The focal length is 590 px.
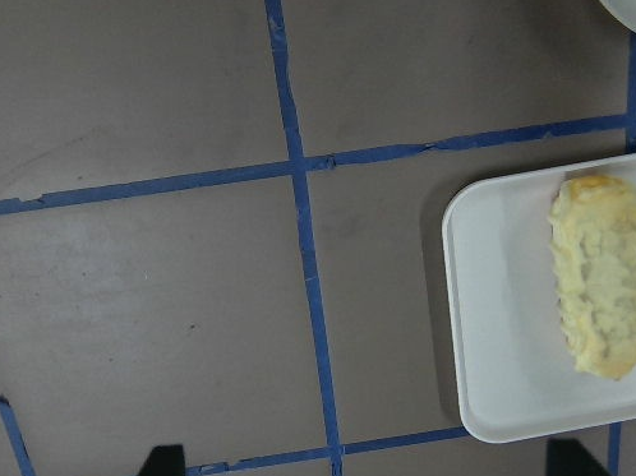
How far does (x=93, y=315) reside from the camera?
1.420 ft

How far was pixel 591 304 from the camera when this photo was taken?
41.2cm

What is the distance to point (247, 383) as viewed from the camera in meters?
0.459

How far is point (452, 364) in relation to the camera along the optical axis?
1.530 feet

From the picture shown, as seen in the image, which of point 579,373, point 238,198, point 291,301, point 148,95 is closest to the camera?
point 148,95

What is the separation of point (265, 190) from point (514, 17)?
0.201 meters

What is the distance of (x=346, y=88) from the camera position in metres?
0.392

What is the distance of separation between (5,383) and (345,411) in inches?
10.25

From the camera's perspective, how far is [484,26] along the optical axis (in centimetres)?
38.5

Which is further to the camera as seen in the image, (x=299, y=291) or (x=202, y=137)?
(x=299, y=291)

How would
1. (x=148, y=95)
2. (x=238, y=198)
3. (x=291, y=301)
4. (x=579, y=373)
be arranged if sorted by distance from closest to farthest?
(x=148, y=95) < (x=238, y=198) < (x=291, y=301) < (x=579, y=373)

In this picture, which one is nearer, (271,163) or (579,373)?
(271,163)

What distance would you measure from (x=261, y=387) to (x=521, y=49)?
310 millimetres

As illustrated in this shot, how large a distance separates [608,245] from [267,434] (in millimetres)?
293

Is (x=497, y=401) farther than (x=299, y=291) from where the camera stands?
Yes

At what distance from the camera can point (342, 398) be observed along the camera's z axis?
47.0cm

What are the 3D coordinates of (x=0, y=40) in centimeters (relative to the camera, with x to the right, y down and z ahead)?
(-19.8, -12.4, 36.9)

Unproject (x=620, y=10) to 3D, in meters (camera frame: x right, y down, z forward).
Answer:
(0.191, -0.144, 0.370)

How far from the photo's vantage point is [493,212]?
426 millimetres

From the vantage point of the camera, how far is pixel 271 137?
15.71 inches

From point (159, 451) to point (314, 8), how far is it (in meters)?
0.308

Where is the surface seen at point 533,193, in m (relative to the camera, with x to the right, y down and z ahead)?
(0.155, -0.032, 0.423)

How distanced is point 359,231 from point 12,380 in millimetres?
284
